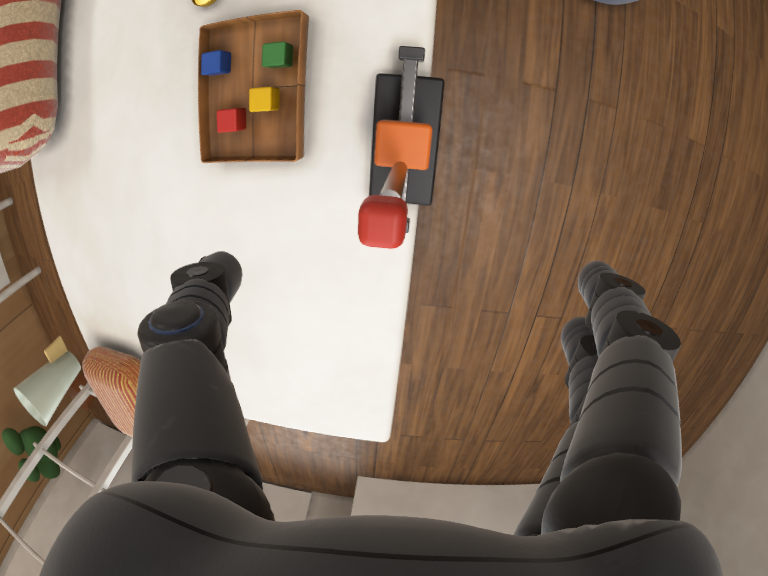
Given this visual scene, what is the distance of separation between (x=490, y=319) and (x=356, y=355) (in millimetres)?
1011

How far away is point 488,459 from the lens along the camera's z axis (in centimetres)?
212.8

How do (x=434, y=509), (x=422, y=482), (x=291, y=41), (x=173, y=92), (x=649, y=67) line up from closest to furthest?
(x=291, y=41) < (x=173, y=92) < (x=649, y=67) < (x=434, y=509) < (x=422, y=482)

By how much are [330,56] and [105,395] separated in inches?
41.48

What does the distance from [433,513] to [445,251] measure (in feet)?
6.065

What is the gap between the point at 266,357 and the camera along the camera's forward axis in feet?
2.431

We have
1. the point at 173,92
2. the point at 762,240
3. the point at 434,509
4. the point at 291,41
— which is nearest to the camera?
the point at 291,41

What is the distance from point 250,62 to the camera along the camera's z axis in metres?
0.435

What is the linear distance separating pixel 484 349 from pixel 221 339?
5.453 feet

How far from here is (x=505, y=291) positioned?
146.9 centimetres

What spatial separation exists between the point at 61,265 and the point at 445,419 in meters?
2.006

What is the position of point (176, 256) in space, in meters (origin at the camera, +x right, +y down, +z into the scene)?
(-0.440, -0.067, 0.632)

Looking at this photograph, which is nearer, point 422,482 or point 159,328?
point 159,328

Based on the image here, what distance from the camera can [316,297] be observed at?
645mm

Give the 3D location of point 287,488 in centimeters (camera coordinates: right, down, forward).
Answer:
(-84.4, 175.4, 255.5)

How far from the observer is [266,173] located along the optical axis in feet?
1.747

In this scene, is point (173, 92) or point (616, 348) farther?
point (173, 92)

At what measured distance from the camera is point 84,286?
71.4cm

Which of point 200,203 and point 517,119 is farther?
point 517,119

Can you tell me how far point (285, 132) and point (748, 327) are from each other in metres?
2.896

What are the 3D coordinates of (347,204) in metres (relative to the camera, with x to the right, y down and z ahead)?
(-0.060, -0.137, 0.549)

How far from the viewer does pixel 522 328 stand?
1.558 metres

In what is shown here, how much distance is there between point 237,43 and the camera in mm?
417
